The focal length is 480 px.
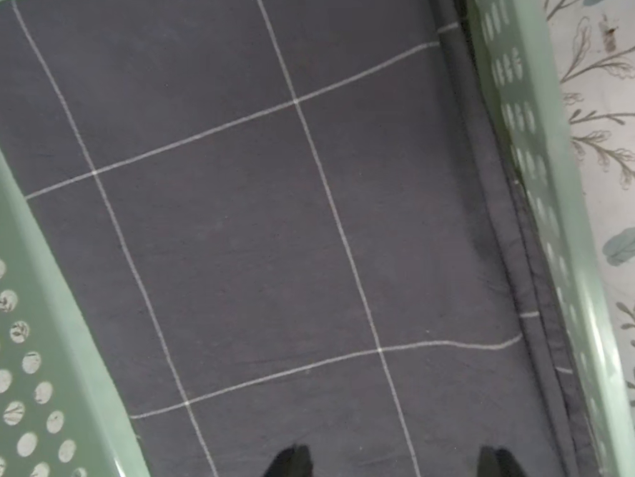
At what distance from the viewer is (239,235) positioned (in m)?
0.21

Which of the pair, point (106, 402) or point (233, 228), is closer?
point (233, 228)

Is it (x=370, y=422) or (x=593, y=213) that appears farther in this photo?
(x=370, y=422)

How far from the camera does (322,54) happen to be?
0.19 meters

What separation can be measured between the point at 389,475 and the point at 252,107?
0.16 metres

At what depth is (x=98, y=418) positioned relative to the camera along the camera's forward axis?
10.77 inches

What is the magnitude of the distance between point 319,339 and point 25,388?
13.7 cm

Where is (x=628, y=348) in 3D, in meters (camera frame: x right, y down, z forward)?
(0.141, 0.047, 0.200)

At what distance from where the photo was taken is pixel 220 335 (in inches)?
8.98

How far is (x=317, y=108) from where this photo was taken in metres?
0.19

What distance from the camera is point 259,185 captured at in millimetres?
203

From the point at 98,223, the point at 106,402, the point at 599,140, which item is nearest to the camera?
the point at 599,140

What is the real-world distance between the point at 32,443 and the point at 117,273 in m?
0.08

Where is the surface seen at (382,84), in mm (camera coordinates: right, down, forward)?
(27, -57, 185)

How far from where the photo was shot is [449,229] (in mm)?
191

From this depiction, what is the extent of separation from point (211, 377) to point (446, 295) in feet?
0.38

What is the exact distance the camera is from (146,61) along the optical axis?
20.5cm

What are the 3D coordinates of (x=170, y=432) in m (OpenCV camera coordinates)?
(-0.067, 0.086, 0.255)

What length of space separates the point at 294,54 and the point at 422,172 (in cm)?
6.6

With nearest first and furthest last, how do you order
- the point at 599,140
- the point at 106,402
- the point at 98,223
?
the point at 599,140, the point at 98,223, the point at 106,402

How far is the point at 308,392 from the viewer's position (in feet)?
0.72
